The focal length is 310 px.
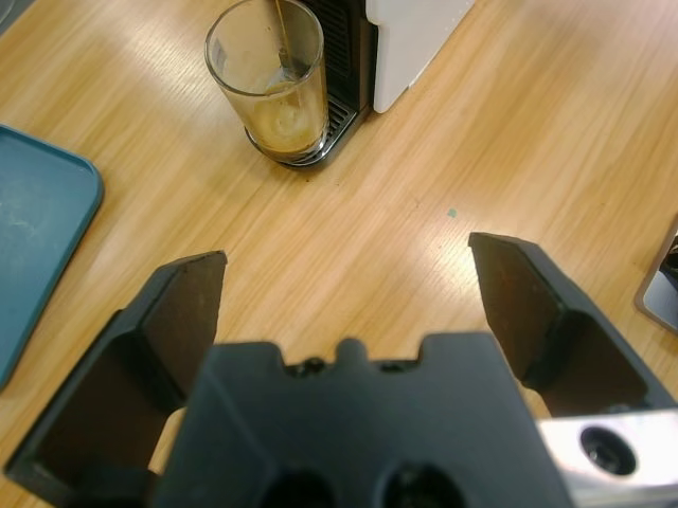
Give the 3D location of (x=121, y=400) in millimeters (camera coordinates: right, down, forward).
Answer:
(-50, 28, 69)

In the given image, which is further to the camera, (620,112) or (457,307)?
(620,112)

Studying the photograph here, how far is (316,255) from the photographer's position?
0.279m

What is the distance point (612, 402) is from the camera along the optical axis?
64 millimetres

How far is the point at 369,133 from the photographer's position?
0.971 feet

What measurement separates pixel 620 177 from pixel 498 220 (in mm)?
122

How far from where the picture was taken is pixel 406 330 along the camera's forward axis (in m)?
0.266

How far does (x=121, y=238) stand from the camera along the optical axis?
0.936ft

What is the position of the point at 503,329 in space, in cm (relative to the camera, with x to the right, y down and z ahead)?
(4.8, 1.7, 9.6)

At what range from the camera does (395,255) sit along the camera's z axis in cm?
27.7

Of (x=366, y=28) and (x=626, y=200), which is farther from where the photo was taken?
(x=626, y=200)

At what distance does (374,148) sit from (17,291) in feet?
1.151

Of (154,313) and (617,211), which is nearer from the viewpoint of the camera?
(154,313)

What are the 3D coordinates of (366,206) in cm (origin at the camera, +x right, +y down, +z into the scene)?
(1.8, -6.1, 28.5)

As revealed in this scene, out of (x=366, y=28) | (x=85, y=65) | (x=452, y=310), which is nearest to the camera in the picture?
(x=366, y=28)

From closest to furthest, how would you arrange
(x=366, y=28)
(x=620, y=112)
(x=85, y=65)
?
(x=366, y=28)
(x=620, y=112)
(x=85, y=65)

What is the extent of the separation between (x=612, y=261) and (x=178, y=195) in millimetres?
392

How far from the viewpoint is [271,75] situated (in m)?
0.262

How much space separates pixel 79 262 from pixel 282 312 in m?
0.191

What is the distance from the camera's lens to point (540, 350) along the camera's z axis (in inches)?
3.11

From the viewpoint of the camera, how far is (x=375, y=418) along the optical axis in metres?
0.046

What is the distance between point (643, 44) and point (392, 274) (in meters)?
0.355

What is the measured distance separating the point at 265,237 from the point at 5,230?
9.78 inches
